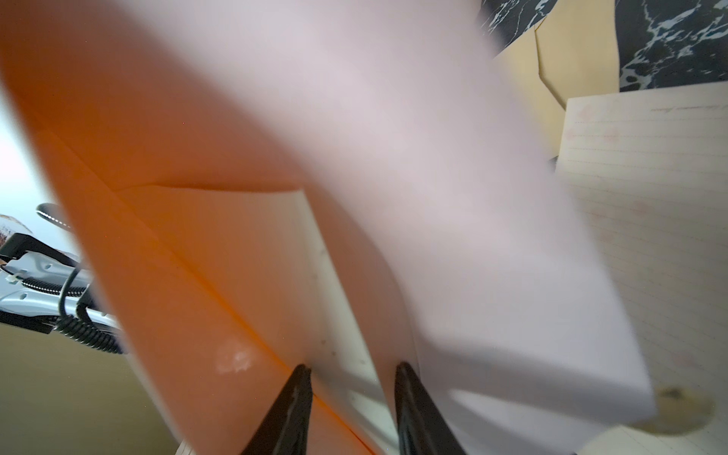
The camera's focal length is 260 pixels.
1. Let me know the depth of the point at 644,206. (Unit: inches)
Approximately 6.0 in.
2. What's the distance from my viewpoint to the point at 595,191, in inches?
Approximately 6.9 in.
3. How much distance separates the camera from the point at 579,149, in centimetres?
Approximately 18.0 cm.
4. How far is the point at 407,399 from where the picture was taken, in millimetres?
Approximately 74 mm.
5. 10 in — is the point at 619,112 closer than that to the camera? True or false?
True.
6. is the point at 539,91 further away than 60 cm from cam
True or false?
False.
